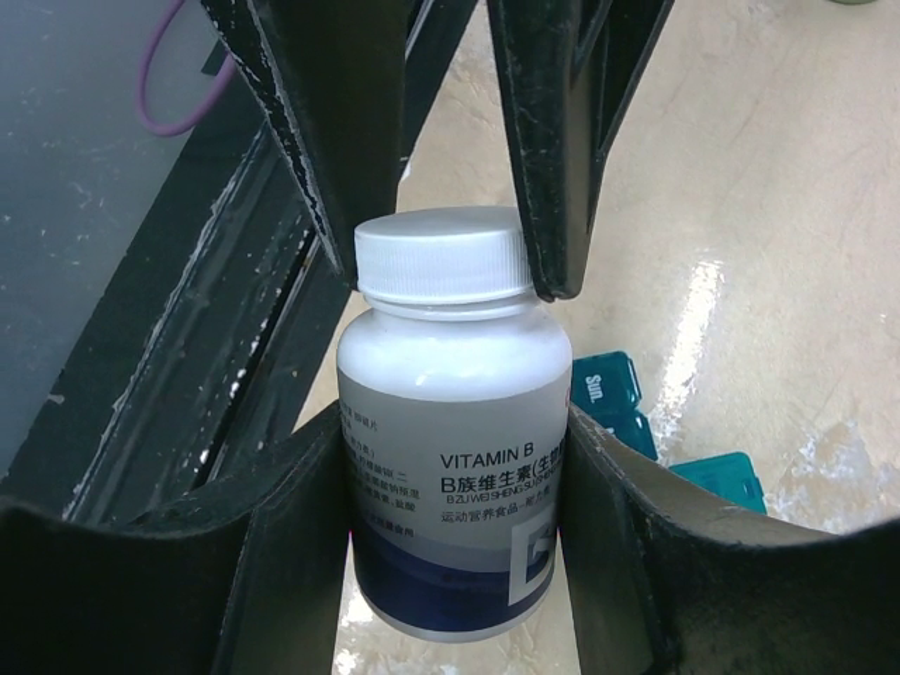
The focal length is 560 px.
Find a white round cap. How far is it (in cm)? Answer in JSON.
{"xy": [439, 256], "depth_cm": 9.6}
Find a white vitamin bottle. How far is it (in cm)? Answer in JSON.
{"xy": [454, 369], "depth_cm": 9.9}
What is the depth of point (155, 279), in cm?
33.7
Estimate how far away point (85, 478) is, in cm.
30.7
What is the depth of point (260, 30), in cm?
8.9
